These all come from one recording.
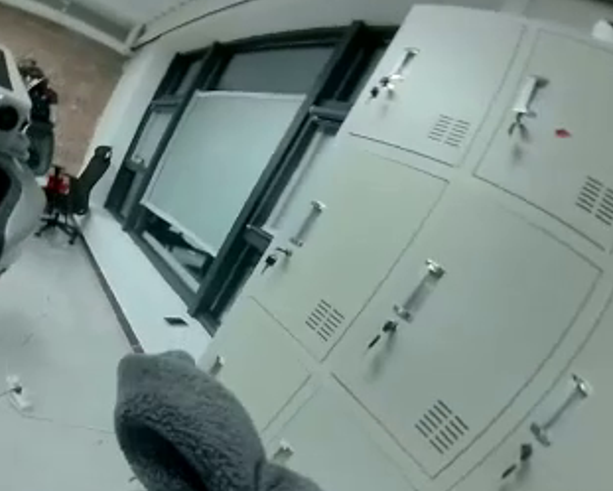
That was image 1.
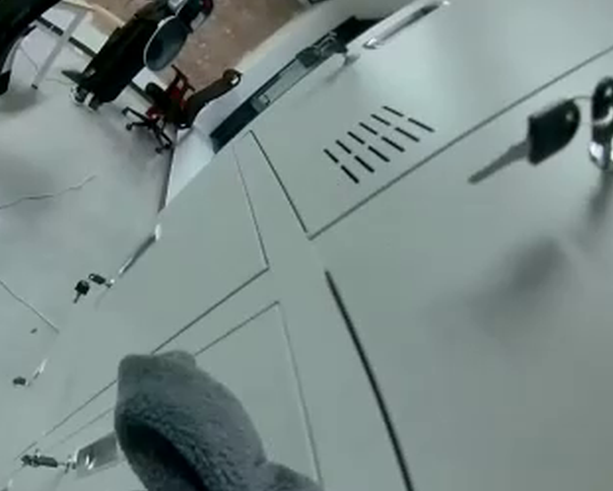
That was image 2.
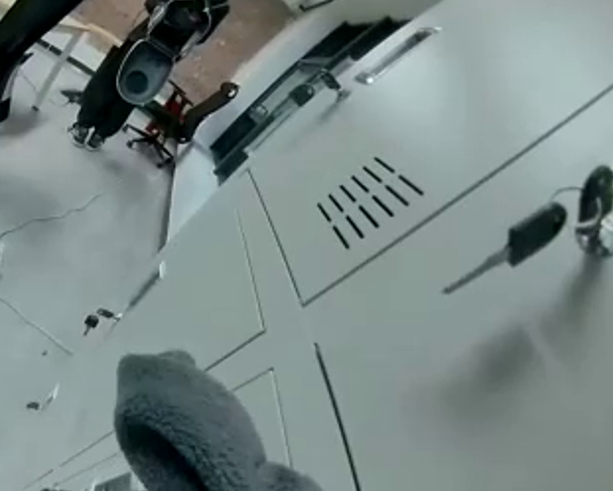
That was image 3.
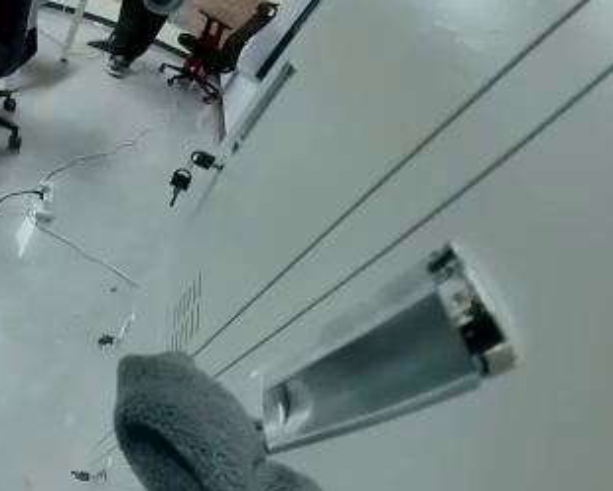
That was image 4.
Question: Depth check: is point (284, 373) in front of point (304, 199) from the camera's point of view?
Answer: Yes

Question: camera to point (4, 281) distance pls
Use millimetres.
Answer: About 553 mm

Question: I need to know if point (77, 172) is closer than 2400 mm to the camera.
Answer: Yes

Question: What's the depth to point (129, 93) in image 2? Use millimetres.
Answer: About 3235 mm

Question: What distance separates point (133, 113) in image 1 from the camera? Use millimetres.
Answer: About 3531 mm

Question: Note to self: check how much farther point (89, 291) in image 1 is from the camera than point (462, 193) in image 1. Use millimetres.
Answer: About 1391 mm

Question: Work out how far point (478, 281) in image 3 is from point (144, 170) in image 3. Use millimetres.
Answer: About 2903 mm

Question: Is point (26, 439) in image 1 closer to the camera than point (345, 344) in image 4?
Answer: No

